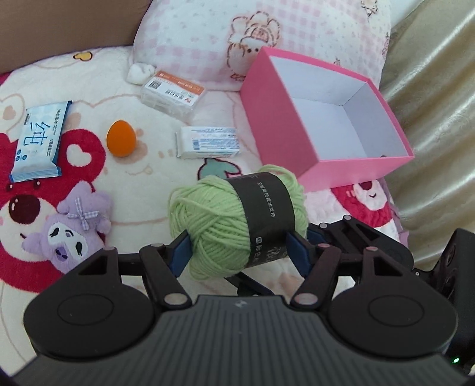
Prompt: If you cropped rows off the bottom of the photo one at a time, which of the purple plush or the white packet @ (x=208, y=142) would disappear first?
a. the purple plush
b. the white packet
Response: a

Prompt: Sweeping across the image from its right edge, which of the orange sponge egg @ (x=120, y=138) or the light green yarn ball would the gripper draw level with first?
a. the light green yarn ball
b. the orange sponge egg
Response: a

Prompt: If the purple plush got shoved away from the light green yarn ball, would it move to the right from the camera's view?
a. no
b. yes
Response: a

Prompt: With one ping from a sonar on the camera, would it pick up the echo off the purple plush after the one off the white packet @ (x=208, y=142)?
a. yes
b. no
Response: b

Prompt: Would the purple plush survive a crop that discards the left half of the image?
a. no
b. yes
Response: a

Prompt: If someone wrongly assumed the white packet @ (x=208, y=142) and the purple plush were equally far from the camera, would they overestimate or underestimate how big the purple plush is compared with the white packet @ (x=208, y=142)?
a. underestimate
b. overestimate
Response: b

